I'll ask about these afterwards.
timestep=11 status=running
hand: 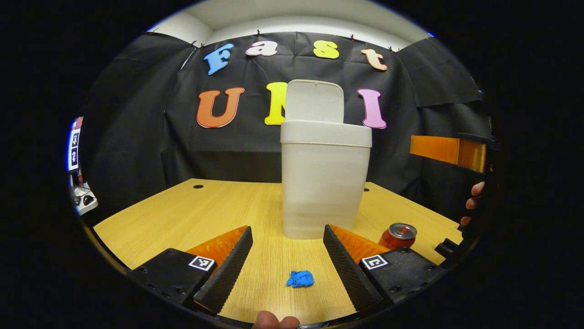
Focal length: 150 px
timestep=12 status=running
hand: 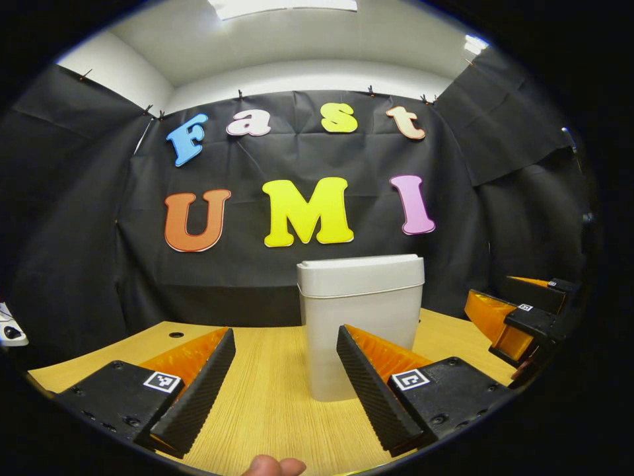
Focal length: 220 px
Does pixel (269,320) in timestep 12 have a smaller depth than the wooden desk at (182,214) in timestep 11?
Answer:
No
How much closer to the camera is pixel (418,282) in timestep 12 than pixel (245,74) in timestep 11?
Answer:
16.0 inches
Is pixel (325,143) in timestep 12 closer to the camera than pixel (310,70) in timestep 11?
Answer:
No
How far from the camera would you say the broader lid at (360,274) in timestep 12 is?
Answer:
Roughly 9.9 inches
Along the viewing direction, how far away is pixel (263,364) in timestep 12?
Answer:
Roughly 15.6 inches
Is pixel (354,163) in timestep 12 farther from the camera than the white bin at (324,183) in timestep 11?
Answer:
Yes
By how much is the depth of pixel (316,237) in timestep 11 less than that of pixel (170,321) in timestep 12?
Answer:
13.0 inches
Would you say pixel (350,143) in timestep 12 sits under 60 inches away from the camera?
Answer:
Yes
